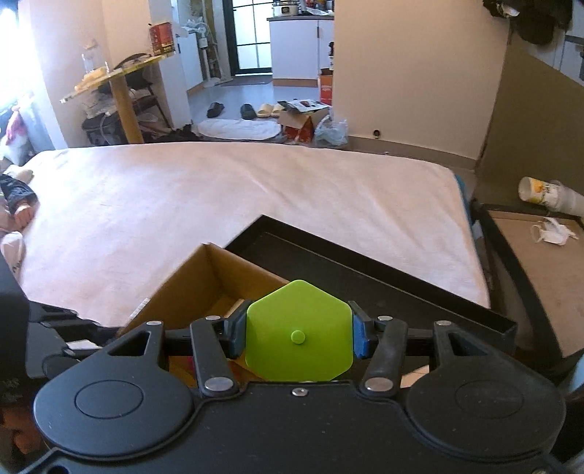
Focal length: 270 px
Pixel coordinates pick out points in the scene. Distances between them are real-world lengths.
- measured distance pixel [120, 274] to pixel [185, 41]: 2.86 m
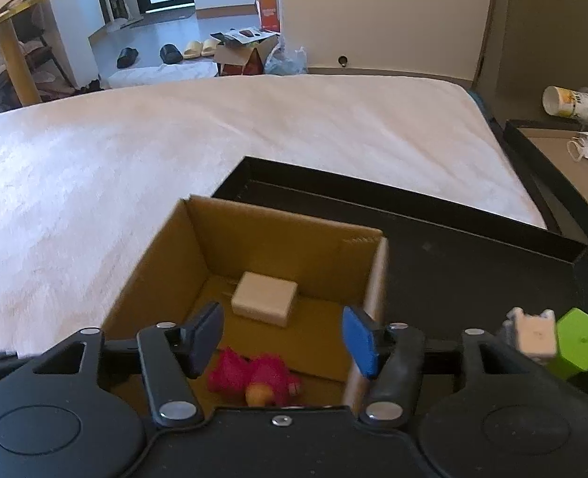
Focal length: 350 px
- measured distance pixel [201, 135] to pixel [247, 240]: 0.28 m
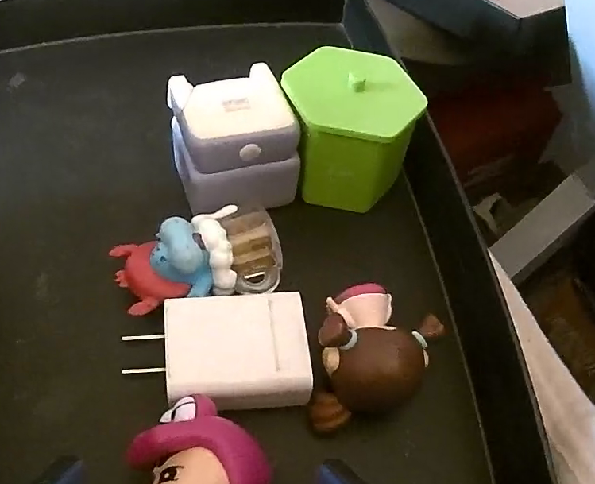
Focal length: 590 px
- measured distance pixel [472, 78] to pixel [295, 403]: 0.30 m
